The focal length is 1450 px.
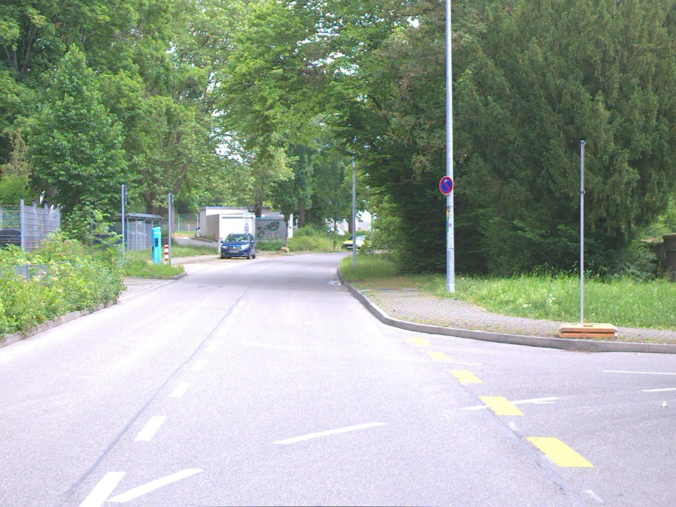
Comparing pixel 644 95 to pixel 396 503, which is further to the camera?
pixel 644 95

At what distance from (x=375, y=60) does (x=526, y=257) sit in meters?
7.70

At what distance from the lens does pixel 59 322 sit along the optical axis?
75.7 ft

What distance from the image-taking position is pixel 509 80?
117 ft

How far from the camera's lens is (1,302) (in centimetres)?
1933

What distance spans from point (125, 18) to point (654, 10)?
151ft

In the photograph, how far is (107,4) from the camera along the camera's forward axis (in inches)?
2823

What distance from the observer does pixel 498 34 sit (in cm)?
3904

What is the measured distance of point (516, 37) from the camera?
35.9 m

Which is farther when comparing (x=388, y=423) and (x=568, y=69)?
(x=568, y=69)

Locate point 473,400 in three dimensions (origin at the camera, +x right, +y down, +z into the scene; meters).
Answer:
(1.33, 1.44, 14.25)

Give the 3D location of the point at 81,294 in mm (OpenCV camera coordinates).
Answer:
(-4615, 729, 25942)

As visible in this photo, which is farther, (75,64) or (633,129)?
(75,64)

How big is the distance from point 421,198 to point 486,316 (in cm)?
2135

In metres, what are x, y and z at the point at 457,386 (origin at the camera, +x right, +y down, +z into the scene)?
(1.30, 1.44, 15.80)

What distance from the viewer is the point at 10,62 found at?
68.6m

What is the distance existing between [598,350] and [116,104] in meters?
50.5

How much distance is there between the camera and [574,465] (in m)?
10.2

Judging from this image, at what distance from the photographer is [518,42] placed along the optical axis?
118ft

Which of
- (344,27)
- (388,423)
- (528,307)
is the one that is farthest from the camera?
(344,27)

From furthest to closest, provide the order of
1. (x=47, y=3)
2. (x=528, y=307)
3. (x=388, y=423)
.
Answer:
(x=47, y=3) > (x=528, y=307) > (x=388, y=423)

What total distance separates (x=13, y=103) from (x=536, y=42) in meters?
35.4

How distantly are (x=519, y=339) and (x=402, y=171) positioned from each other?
999 inches
